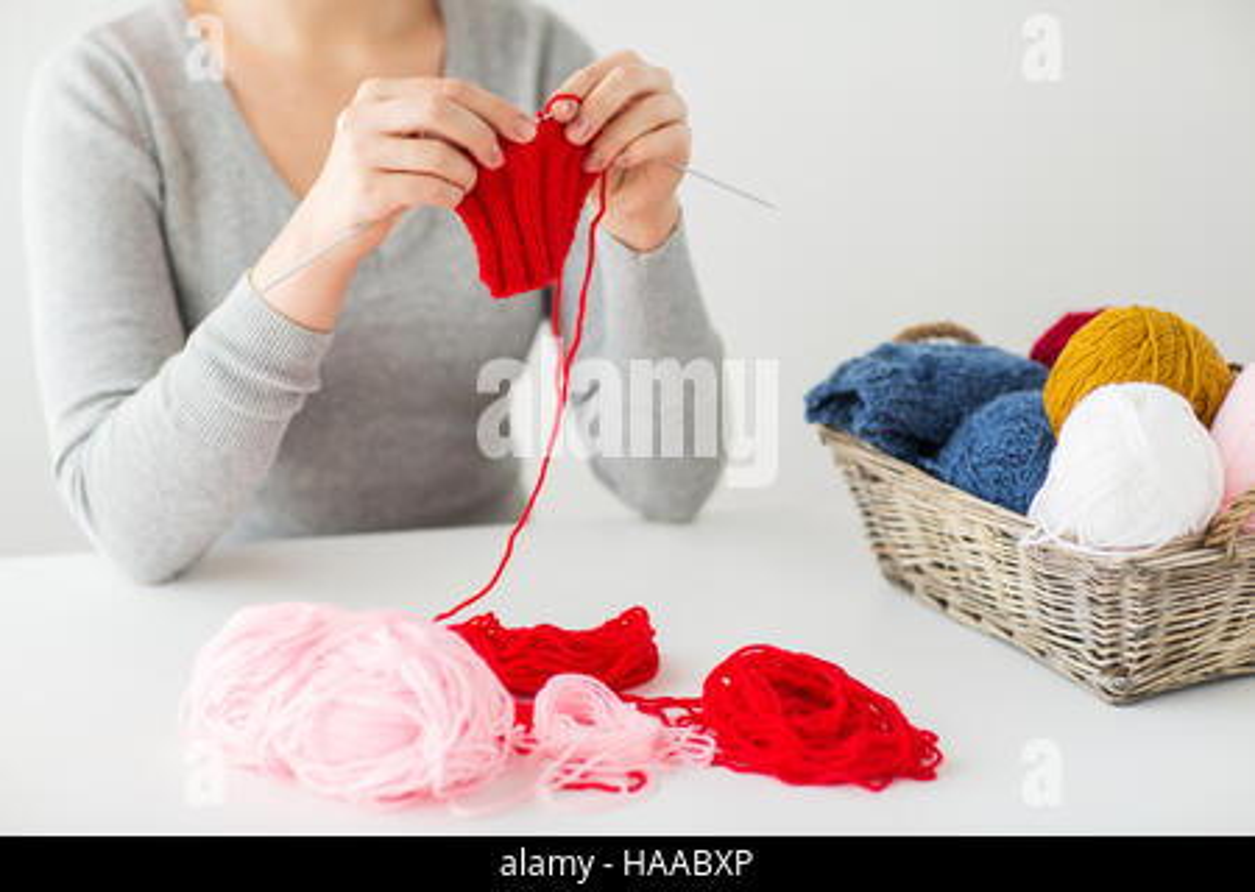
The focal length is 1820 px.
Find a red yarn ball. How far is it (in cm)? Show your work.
Pixel: (801, 723)
Endpoints: (626, 698), (941, 756)
Apparent span = sqrt((941 - 626)^2 + (756 - 698)^2) = 320 px
Actual span ≈ 17.8 cm
Depth = focal length * actual span / apparent span = 1820 * 17.8 / 320 = 101.2 cm
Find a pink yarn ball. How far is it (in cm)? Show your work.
Pixel: (350, 703)
Endpoints: (193, 678), (514, 731)
Apparent span = sqrt((514 - 193)^2 + (731 - 678)^2) = 325 px
Actual span ≈ 17.3 cm
Depth = focal length * actual span / apparent span = 1820 * 17.3 / 325 = 96.9 cm
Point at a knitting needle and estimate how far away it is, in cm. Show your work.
Pixel: (369, 224)
Endpoints: (257, 291), (776, 207)
Apparent span = sqrt((776 - 257)^2 + (291 - 207)^2) = 526 px
Actual span ≈ 33.5 cm
Depth = focal length * actual span / apparent span = 1820 * 33.5 / 526 = 115.9 cm
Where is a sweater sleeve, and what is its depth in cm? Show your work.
Pixel: (135, 341)
Endpoints: (62, 57), (202, 553)
Apparent span = sqrt((202 - 62)^2 + (553 - 57)^2) = 515 px
Actual span ≈ 36.4 cm
Depth = focal length * actual span / apparent span = 1820 * 36.4 / 515 = 128.6 cm
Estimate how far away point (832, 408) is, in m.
1.27
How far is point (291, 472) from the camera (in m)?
1.45
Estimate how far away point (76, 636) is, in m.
1.18
